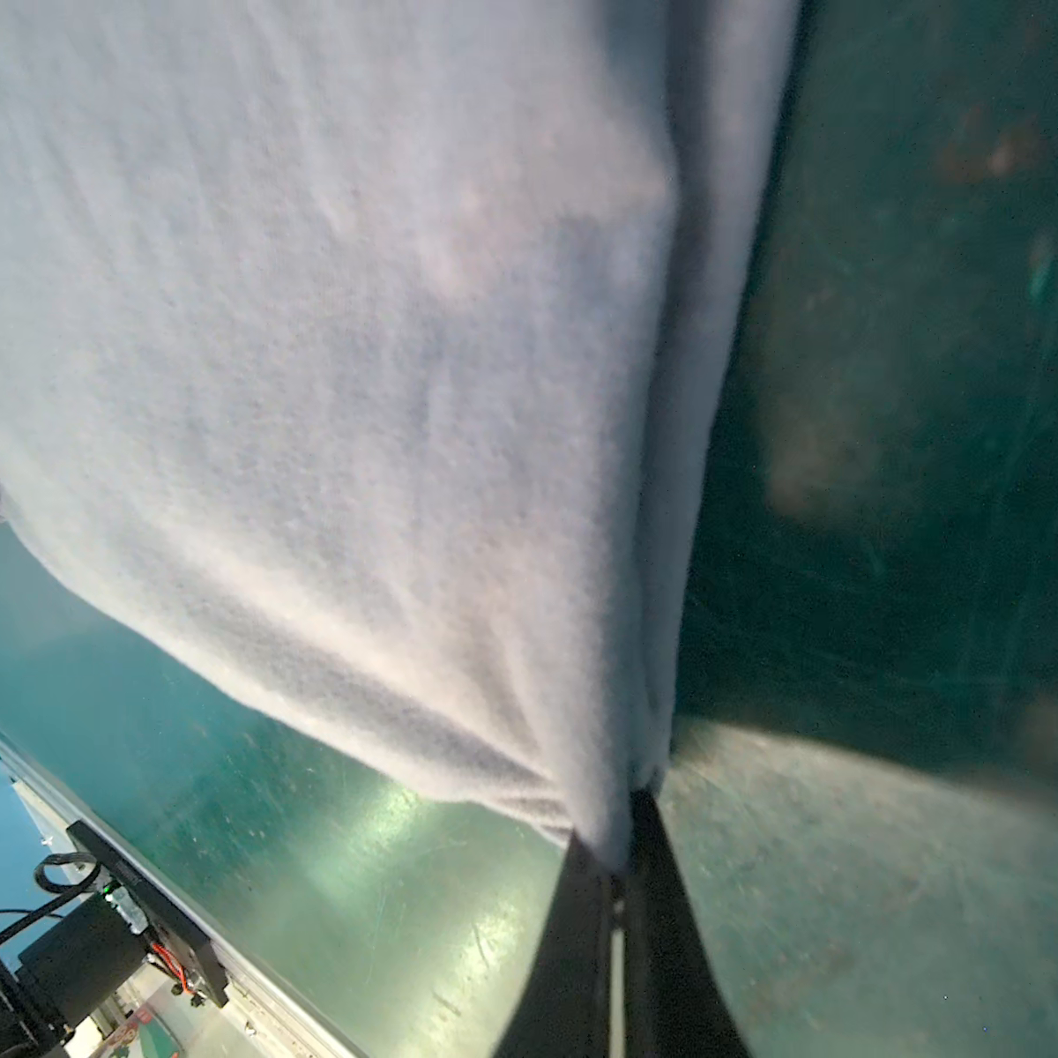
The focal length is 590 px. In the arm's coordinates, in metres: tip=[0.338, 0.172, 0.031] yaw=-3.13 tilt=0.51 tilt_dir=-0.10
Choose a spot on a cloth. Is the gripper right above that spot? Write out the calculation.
Cloth: at (305, 277)
Where the gripper would land: (650, 746)
Gap right in the image ≈ -0.035 m
Gap up in the image ≈ 0.077 m
Image right, in the arm's axes = (cos(yaw), sin(yaw)) = (cos(-3.13), sin(-3.13)) = (-1.000, -0.012)
Image up, in the arm's axes = (-sin(yaw), cos(yaw)) = (0.012, -1.000)
Move = gap right × image right + gap up × image up = -0.035 × (-1.000, -0.012) + 0.077 × (0.012, -1.000) = (0.036, -0.077) m
New position = tip + move = (0.338, 0.172) + (0.036, -0.077) = (0.374, 0.095) m
Length of the move = √(0.036² + (-0.077)²) = 0.085 m
Lined up (within 0.02 m)? 0.085 ≥ 0.02, so no
